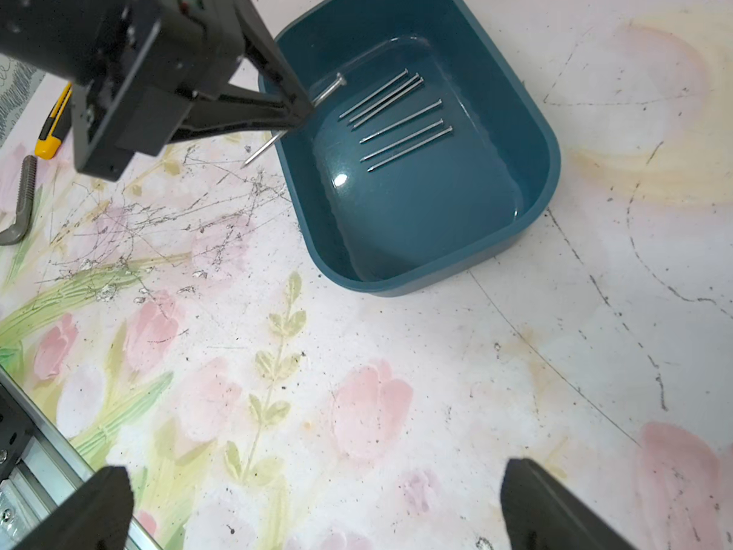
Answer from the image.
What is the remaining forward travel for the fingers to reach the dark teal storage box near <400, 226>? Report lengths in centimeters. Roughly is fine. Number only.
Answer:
24
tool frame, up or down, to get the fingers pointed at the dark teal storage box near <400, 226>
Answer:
down
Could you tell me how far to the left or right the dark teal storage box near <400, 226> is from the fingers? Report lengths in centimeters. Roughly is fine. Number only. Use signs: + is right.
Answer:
+7
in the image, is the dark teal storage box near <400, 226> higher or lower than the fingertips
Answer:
higher
